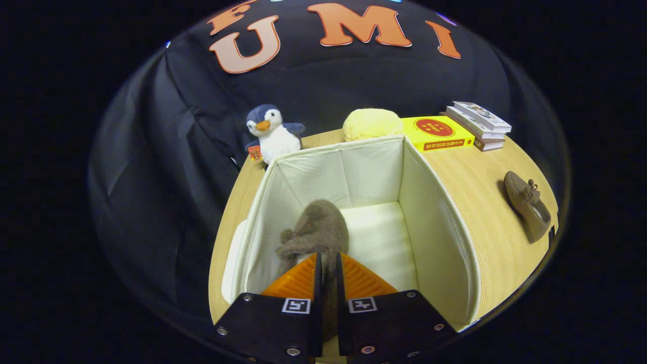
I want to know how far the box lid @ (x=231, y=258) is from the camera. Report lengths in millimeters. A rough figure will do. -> 273 millimetres
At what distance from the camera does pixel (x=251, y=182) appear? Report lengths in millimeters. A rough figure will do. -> 467 millimetres
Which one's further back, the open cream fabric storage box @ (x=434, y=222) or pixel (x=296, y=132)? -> Pixel (x=296, y=132)
